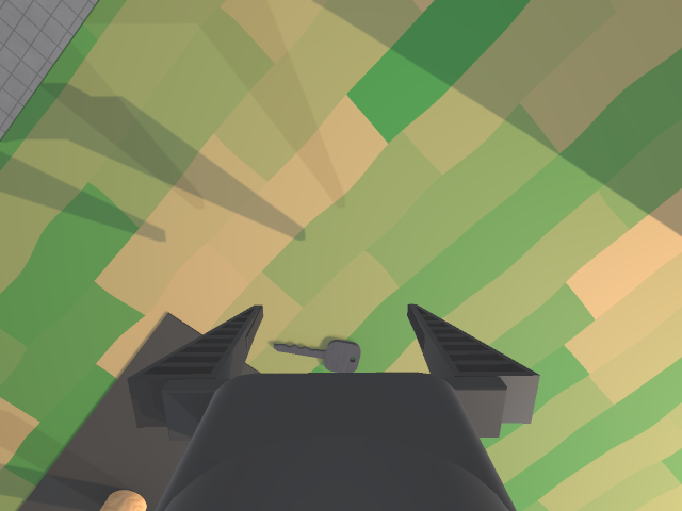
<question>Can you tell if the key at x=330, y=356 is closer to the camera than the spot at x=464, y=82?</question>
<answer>No.</answer>
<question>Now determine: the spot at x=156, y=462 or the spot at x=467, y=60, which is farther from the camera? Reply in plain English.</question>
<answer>That would be the spot at x=156, y=462.</answer>
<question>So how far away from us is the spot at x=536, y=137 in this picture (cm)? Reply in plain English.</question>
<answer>About 18.4 cm from the camera.</answer>
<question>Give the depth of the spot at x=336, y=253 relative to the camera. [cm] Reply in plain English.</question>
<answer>The spot at x=336, y=253 sits about 20.0 cm away.</answer>
